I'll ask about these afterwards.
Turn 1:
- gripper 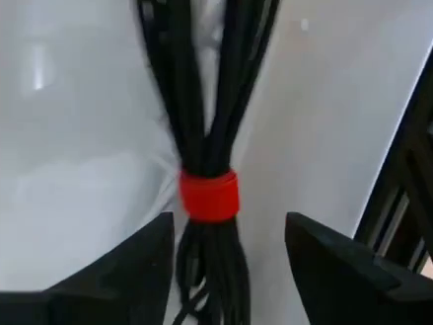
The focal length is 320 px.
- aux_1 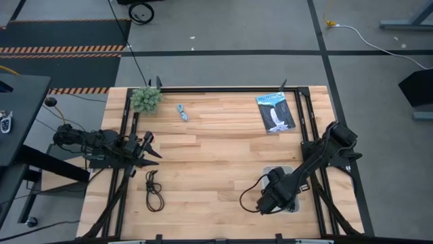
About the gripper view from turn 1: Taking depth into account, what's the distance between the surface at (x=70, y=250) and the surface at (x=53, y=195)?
3.0 cm.

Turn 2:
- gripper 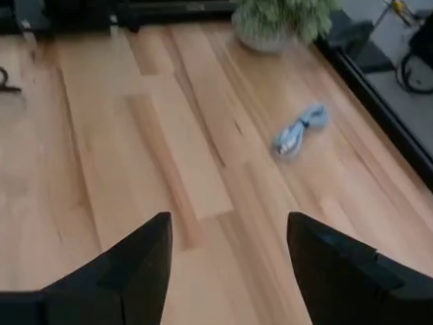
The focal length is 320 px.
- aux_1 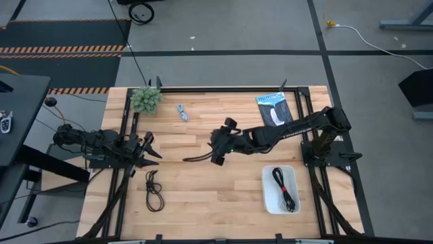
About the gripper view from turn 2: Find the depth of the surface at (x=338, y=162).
39.8 cm.

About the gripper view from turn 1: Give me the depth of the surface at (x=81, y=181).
14.5 cm.

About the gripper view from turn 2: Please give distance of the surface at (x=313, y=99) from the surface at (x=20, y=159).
37.1 cm.

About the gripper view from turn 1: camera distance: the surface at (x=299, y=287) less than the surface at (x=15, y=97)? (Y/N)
Y.

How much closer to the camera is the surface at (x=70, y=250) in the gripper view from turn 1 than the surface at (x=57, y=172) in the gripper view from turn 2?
15.8 cm.

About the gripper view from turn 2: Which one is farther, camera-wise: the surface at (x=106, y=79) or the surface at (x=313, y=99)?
The surface at (x=313, y=99).

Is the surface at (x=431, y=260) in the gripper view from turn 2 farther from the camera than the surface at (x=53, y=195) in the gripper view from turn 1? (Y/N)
Y.

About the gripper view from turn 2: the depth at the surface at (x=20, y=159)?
31.1 cm.

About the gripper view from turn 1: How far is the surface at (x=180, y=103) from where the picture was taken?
10.2 cm.

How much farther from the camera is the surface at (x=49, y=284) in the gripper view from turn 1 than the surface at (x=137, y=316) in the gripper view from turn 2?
8.8 cm.

